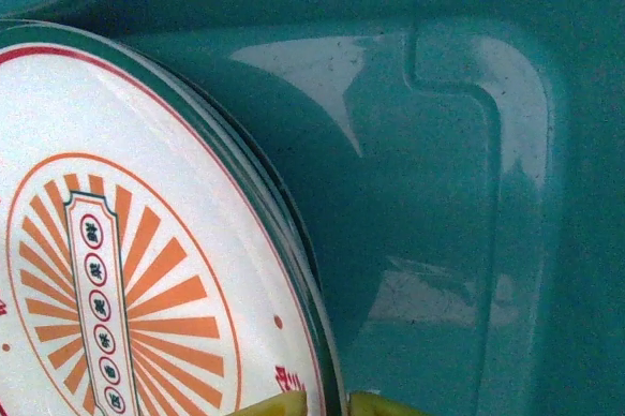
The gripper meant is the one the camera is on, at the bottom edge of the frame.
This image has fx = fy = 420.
### Gripper pointing at the plate at column 151, row 306 with under 0.02 m of offset from its axis?
[A] Yes [B] No
[B] No

### how far forward along the gripper's axis is the plate at column 151, row 306 relative to the finger tips
[A] 0.038 m [B] 0.017 m [C] 0.056 m [D] 0.026 m
[A] 0.038 m

